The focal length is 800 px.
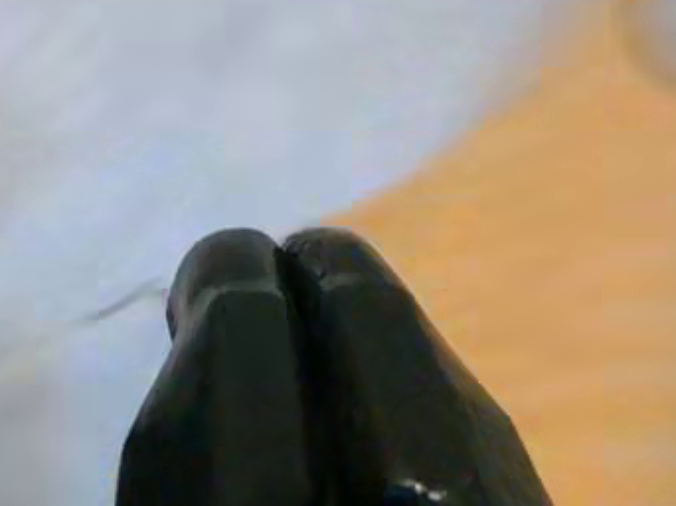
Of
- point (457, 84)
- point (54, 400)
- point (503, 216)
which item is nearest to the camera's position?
point (54, 400)

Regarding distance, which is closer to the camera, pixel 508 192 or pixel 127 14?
pixel 508 192

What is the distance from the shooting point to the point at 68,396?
247 millimetres

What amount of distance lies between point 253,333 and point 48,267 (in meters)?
0.252

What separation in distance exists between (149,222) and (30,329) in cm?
6.7

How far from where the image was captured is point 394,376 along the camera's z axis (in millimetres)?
66

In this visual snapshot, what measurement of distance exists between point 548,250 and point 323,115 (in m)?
0.154

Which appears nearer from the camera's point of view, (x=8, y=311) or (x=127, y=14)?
(x=8, y=311)

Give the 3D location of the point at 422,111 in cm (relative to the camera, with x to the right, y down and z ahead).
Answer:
(4.2, -7.2, 41.2)

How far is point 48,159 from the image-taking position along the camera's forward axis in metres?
0.347

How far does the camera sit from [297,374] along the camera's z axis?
0.068 meters

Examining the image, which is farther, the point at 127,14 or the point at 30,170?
the point at 127,14

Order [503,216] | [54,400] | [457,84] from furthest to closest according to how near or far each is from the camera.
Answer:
[457,84] > [503,216] > [54,400]

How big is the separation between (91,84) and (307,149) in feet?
0.383

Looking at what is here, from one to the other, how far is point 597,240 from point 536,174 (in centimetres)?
5.2

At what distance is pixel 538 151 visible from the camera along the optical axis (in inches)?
13.24

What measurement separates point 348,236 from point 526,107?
0.964ft

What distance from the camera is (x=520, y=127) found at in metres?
0.356

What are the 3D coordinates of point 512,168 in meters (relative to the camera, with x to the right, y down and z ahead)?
(0.069, -0.034, 0.333)

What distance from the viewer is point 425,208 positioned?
330 millimetres

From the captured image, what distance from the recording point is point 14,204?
0.326m

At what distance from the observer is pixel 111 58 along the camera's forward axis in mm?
408

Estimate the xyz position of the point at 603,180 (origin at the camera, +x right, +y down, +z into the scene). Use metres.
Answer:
(0.096, -0.027, 0.308)
